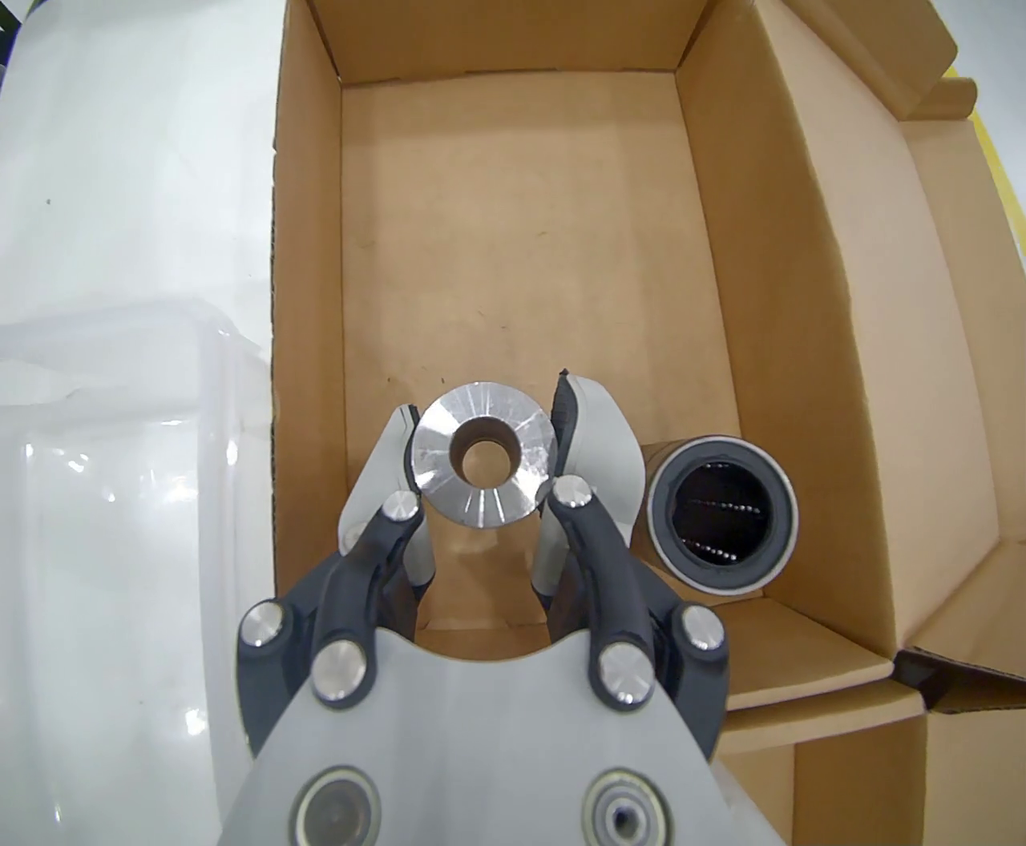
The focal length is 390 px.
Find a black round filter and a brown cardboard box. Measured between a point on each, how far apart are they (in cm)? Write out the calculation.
Black round filter: at (721, 501), depth: about 13.4 cm
Brown cardboard box: at (742, 215), depth: about 18.0 cm
Offset in the image plane: about 13.4 cm
Depth offset = 18.0 - 13.4 = 4.6 cm
Total distance = sqrt(offset in the image plane^2 + depth offset^2) = sqrt(13.4^2 + 4.6^2) = 14.2 cm
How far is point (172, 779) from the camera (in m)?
0.17
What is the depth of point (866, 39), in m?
0.19
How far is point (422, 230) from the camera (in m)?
0.20
